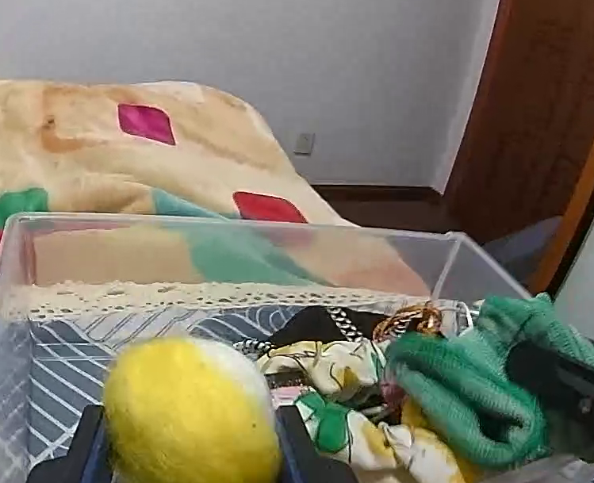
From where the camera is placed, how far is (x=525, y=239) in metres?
1.691

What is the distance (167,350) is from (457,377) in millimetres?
90

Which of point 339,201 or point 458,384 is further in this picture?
point 339,201

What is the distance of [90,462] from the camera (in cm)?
8.6

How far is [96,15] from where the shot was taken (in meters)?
1.229

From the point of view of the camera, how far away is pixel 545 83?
181.1 centimetres

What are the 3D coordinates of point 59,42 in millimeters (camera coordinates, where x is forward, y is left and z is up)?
(1209, 650, 599)

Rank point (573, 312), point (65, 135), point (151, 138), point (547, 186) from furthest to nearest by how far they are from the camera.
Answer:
1. point (547, 186)
2. point (573, 312)
3. point (151, 138)
4. point (65, 135)

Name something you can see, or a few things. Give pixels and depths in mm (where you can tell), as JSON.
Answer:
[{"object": "wooden door", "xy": [583, 23]}, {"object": "clear plastic bin", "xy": [12, 356]}, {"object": "floral cloth", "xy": [361, 420], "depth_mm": 145}, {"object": "colourful fleece blanket", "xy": [36, 158], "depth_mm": 535}]

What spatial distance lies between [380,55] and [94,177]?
5.311 ft

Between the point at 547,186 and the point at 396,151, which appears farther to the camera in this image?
the point at 396,151

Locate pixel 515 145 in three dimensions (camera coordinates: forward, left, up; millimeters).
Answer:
(1989, -977, 436)

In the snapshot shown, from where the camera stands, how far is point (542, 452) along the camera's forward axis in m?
0.137

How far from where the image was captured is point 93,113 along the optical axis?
2.084 feet

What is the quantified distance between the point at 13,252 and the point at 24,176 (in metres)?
0.403

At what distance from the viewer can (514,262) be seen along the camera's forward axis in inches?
65.93

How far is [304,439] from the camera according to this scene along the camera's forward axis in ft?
0.342

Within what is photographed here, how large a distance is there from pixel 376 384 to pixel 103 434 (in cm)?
9.3
